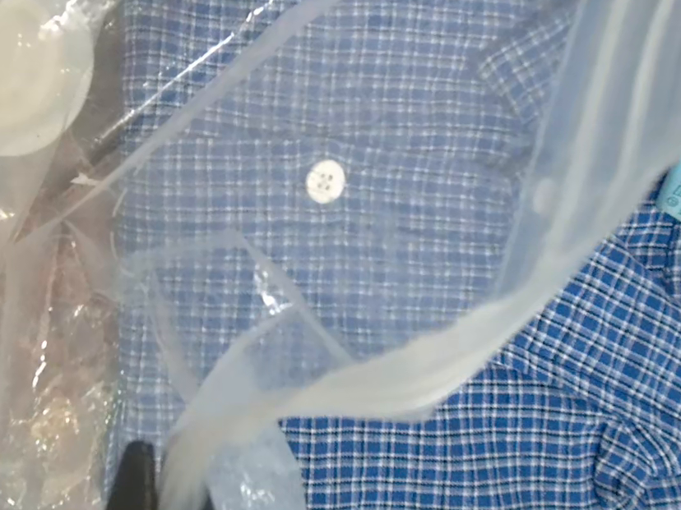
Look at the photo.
distance camera the shirt at x=491, y=436
Measure in inches. No need to be exact.
Answer:
8 in
distance camera the spot at pixel x=175, y=91
Measure in inches. No need to be exact.
Answer:
6 in
distance camera the spot at pixel x=306, y=96
Measure in inches. No need to be exact.
Answer:
7 in
distance camera the spot at pixel x=474, y=70
Measure in inches. No need to be exact.
Answer:
7 in
distance camera the spot at pixel x=126, y=461
Measure in inches. No need to be exact.
Answer:
3 in
